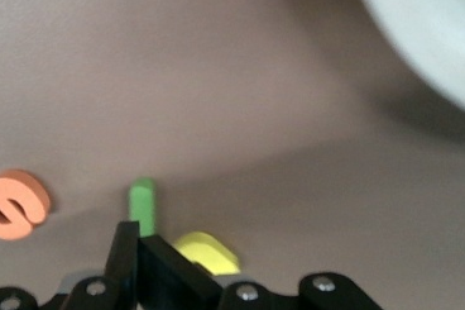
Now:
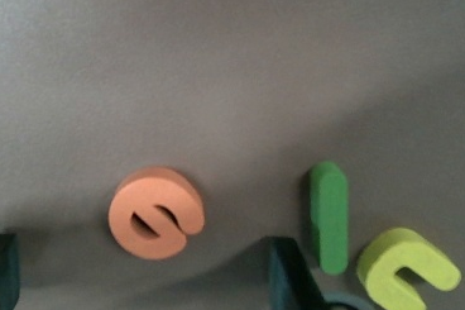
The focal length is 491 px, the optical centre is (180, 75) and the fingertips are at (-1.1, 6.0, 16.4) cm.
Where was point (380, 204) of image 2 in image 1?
[185, 212]
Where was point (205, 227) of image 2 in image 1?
[46, 217]
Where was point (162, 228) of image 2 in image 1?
[13, 216]
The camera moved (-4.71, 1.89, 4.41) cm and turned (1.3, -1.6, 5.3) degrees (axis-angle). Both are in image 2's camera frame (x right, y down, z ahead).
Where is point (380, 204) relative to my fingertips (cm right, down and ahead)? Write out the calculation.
In image 1: (185, 212)
Lens distortion: small
With the camera's turn undone = (185, 212) rotated by (-1.3, 1.6, -5.3) degrees = (212, 223)
Shift in x = 212 - 380 = -168 px
Pixels from centre = 212 - 180 = 32 px
Depth = (focal length * move right - pixels from centre * move ahead) / shift = (491 * (-4.71) - 32 * 4.41) / (-168) = (-2312.61 - 141.12) / (-168) = -2453.73 / (-168) = 14.6 cm
Right of the camera = (x - centre x) * depth / focal length = (380 - 180) * 14.6 / 491 = 5.9 cm
Down from the camera = (y - centre y) * depth / focal length = (204 - 75) * 14.6 / 491 = 3.8 cm
Offset = (right, down, depth) - fingertips = (5.9, 3.8, 14.6) - (-1.1, 6.0, 16.4) = (7.0, -2.2, -1.8) cm
Between the fingers? no
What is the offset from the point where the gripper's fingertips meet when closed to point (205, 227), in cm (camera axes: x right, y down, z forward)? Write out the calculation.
In image 1: (46, 217)
Lens distortion: small
With the camera's turn undone = (46, 217) rotated by (-1.3, 1.6, -5.3) degrees = (74, 239)
Shift in x = 74 - 205 = -131 px
Pixels from centre = 74 - 180 = -106 px
Depth = (focal length * move right - pixels from centre * move ahead) / shift = (491 * (-4.71) - (-106) * 4.41) / (-131) = (-2312.61 - (-467.46)) / (-131) = -1845.15 / (-131) = 14.1 cm
Right of the camera = (x - centre x) * depth / focal length = (205 - 180) * 14.1 / 491 = 0.7 cm
Down from the camera = (y - centre y) * depth / focal length = (227 - 75) * 14.1 / 491 = 4.4 cm
Offset = (right, down, depth) - fingertips = (0.7, 4.4, 14.1) - (-1.1, 6.0, 16.4) = (1.8, -1.6, -2.3) cm
Between the fingers? no
